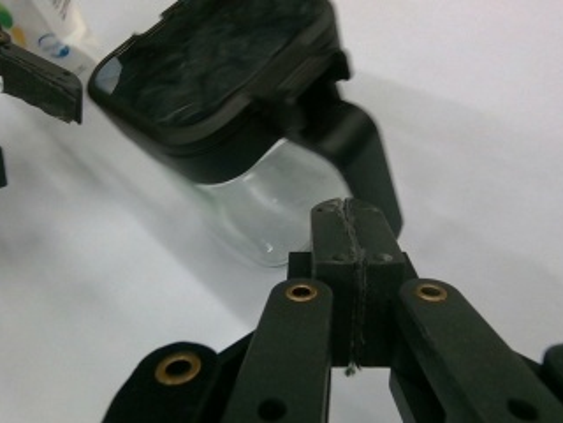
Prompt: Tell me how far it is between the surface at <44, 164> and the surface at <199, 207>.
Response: Somewhere around 14.0 cm.

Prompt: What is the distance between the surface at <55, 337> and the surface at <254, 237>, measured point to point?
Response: Straight line: 10.8 cm.

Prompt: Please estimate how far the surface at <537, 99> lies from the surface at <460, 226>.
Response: 8.5 cm

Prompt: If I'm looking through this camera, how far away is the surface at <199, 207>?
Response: Close to 21.3 cm.

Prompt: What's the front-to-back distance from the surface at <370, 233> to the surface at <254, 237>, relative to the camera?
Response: by 10.6 cm

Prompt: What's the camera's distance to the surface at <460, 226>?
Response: Roughly 16.0 cm.

